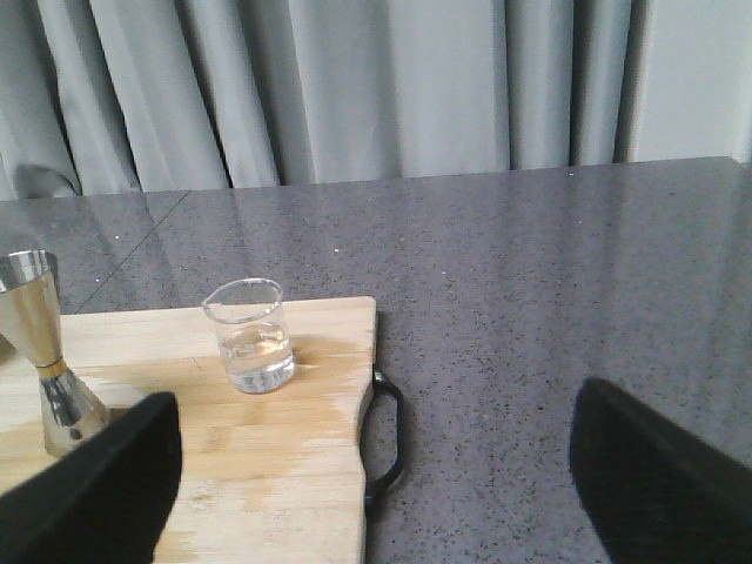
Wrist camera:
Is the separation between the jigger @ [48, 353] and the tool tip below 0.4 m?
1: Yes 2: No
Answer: 1
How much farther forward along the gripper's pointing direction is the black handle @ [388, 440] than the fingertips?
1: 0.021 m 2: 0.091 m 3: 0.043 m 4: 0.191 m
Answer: 4
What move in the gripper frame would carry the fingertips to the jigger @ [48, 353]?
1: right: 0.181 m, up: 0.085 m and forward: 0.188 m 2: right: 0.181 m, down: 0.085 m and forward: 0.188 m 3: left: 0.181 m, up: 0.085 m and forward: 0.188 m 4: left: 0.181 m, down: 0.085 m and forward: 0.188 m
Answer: 4
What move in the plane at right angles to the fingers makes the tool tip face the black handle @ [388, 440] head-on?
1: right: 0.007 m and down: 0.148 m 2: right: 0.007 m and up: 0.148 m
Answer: 1
